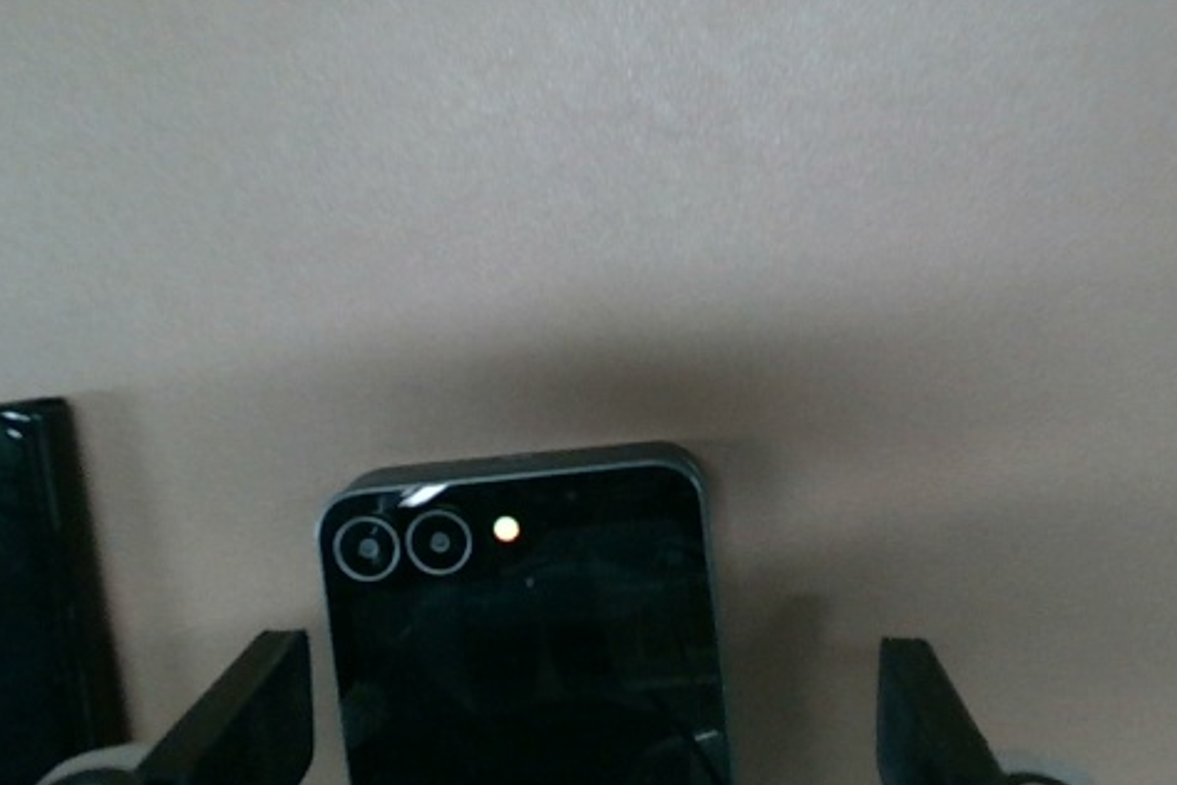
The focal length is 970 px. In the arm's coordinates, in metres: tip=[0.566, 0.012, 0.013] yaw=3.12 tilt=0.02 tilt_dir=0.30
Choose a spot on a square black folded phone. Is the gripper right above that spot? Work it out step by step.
Square black folded phone: at (532, 664)
Going straight down, the gripper lands at: (600, 642)
Gap right in the image ≈ -0.012 m
Gap up in the image ≈ -0.003 m
Image right, in the arm's axes = (cos(yaw), sin(yaw)) = (cos(3.12), sin(3.12)) = (-1.000, 0.022)
Image up, in the arm's axes = (-sin(yaw), cos(yaw)) = (-0.022, -1.000)
Move = gap right * image right + gap up * image up = -0.012 * (-1.000, 0.022) + (-0.003) * (-0.022, -1.000) = (0.012, 0.003) m
Goal = tip + move = (0.566, 0.012) + (0.012, 0.003) = (0.578, 0.015) m
Distance to move = sqrt(0.012^2 + 0.003^2) = 0.012 m
Lined up (within 0.02 m)? 0.012 < 0.02, so yes
